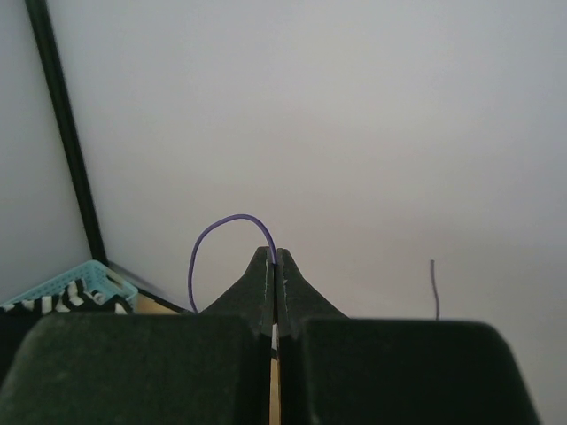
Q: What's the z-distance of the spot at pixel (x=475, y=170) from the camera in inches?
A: 19.3 in
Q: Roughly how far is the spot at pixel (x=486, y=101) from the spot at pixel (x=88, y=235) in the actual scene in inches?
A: 39.5 in
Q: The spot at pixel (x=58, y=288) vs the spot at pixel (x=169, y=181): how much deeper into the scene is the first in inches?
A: 5.2 in
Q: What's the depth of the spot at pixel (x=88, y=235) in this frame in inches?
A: 38.7 in
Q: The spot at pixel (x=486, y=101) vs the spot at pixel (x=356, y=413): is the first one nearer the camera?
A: nope
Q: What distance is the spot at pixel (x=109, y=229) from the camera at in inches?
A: 38.1 in
